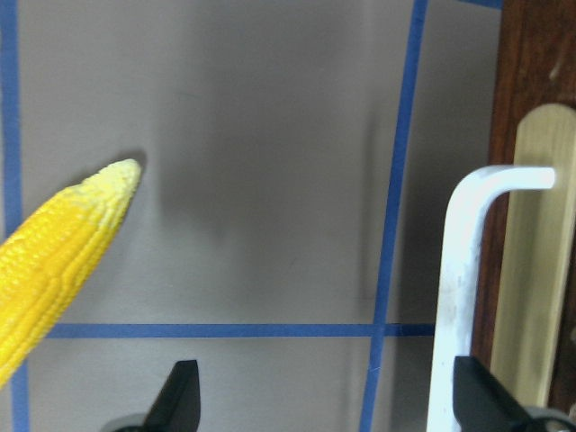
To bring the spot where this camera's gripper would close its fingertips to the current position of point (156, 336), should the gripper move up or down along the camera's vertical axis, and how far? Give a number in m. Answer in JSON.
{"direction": "down", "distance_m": 0.022}

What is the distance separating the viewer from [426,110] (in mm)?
290

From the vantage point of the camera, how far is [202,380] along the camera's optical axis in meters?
0.29

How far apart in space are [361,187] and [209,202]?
10.5cm

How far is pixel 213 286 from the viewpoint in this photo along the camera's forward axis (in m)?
0.28

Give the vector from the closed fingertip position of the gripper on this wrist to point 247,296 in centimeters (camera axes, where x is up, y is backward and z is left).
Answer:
(0.3, -12.9, 4.2)

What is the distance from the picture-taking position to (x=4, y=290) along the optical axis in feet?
0.71

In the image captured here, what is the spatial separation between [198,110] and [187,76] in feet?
0.07

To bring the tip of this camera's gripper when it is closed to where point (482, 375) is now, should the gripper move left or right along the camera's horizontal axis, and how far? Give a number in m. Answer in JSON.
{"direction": "right", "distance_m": 0.047}

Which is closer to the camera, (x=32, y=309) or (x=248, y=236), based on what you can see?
(x=32, y=309)

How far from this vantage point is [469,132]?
300mm

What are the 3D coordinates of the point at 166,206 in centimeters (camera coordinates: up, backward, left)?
(0.7, -26.6, 7.9)

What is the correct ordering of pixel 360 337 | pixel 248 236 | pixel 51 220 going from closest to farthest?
pixel 51 220 → pixel 248 236 → pixel 360 337

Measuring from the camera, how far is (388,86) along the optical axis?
282 millimetres

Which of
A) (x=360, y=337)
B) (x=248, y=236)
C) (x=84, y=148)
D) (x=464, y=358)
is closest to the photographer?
(x=464, y=358)

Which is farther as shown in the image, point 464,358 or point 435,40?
point 435,40

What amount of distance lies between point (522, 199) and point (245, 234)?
0.17 meters

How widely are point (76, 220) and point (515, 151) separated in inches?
8.43

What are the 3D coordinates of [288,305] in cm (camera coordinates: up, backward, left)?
(-6.3, -29.7, 0.1)

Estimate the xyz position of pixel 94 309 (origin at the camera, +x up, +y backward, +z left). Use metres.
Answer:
(-0.059, -0.269, 0.127)

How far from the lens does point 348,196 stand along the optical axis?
11.44 inches

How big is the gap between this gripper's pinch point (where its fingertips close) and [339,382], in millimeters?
173

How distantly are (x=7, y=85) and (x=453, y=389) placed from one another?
27.0cm

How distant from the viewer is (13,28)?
0.23 metres

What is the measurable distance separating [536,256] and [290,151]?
0.16 metres

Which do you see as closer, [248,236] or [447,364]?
[447,364]

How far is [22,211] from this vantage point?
0.25m
